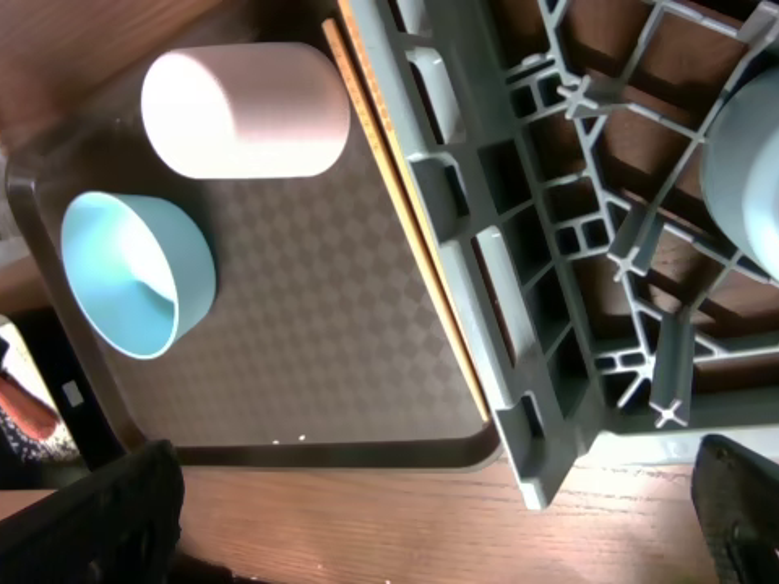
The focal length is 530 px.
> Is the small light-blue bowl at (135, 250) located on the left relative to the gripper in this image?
yes
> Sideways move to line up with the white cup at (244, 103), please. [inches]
3.2 inches left
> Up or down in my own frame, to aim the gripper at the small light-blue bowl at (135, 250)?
down
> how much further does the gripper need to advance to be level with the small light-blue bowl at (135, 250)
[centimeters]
30.7 centimeters
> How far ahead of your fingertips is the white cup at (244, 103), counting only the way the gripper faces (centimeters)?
17.6 centimeters
